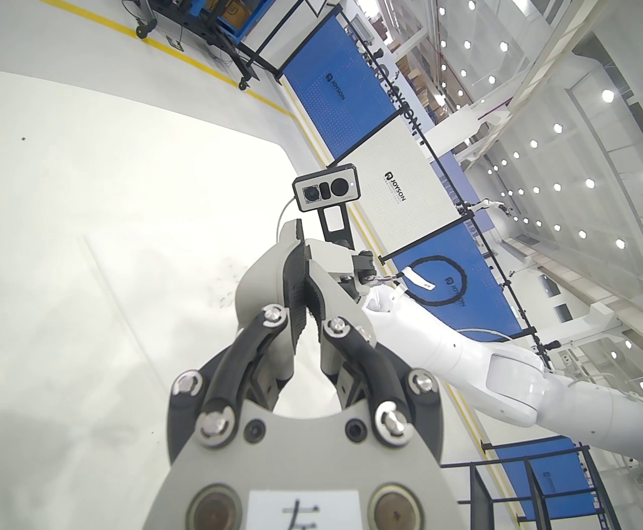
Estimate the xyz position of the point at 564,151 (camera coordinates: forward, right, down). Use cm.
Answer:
(423.0, 485.9, -218.3)

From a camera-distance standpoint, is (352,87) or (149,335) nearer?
(149,335)

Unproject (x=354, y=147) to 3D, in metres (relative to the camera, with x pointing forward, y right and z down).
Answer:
(2.939, 0.513, -1.443)

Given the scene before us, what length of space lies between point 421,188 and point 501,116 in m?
4.144

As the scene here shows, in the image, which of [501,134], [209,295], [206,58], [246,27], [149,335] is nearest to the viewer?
[149,335]

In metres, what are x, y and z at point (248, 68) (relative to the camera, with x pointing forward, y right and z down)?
(2.443, -0.676, -2.072)

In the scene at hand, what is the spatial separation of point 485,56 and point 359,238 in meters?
5.164

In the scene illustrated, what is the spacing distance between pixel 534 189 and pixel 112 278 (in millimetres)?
7831

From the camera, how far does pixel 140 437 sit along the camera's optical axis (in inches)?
8.20

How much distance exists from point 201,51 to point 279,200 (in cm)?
232.9

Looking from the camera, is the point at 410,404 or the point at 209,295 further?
the point at 209,295

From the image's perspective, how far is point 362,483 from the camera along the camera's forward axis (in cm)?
5.3

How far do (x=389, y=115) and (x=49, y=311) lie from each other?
10.675 feet

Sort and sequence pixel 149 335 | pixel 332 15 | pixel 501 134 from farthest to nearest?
pixel 501 134 → pixel 332 15 → pixel 149 335

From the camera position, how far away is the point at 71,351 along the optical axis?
0.194m

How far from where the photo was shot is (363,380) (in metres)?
0.070

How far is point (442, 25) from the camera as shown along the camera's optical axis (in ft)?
15.938

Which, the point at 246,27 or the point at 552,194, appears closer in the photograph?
the point at 246,27

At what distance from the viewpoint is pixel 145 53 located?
140.2 cm

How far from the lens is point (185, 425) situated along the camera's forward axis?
0.062 metres

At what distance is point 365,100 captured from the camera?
9.059 feet

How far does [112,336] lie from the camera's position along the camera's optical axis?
8.79 inches

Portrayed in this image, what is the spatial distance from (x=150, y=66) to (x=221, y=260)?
1821 mm
